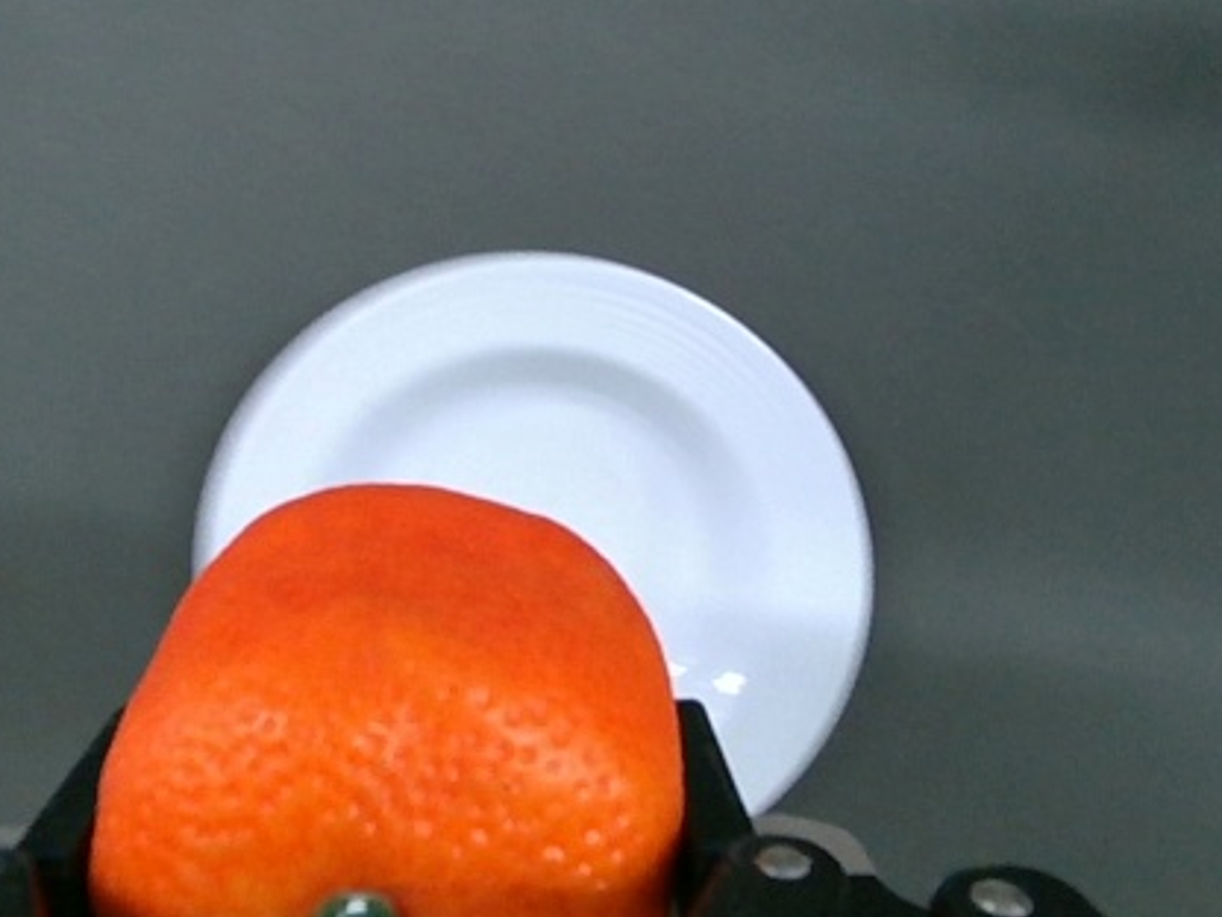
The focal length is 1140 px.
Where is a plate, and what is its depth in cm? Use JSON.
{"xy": [571, 389], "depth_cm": 38.6}
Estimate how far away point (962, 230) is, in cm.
38.7
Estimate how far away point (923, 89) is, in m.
0.381
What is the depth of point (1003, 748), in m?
0.412
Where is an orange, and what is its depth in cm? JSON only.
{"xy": [395, 783], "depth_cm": 11.1}
